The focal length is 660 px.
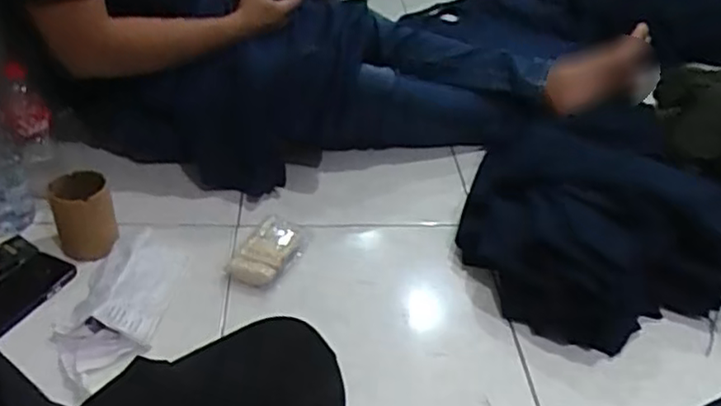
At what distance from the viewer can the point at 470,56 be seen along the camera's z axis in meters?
1.25

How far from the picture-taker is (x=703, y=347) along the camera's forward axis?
918mm

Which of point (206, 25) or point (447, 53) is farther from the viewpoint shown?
point (447, 53)

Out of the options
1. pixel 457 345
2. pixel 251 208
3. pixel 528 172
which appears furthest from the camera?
pixel 251 208

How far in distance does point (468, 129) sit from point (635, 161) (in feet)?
1.00

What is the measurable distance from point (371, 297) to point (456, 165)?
14.45 inches

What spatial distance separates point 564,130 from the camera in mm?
1215

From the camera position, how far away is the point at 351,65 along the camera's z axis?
3.966ft

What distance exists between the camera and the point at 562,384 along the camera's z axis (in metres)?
0.85

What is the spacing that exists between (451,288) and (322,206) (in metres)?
0.28

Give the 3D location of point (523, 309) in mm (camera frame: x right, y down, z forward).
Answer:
(228, 148, 922)

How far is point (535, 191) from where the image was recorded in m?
0.98

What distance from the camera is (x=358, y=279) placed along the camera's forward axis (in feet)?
3.20

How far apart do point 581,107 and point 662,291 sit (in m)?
0.56

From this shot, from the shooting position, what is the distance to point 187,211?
42.62 inches

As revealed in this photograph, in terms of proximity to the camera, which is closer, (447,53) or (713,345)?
(713,345)

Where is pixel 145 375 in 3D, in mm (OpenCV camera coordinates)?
(-205, 164, 631)

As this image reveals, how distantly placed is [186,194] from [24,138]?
0.26 m

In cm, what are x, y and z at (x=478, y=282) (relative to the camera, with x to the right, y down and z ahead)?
(17.4, 11.7, 97.2)

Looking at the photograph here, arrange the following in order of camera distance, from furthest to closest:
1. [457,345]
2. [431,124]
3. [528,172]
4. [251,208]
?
[431,124] → [251,208] → [528,172] → [457,345]

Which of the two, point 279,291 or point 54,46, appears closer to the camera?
point 279,291

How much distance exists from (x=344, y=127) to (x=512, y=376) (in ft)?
1.95

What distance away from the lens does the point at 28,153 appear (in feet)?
3.41
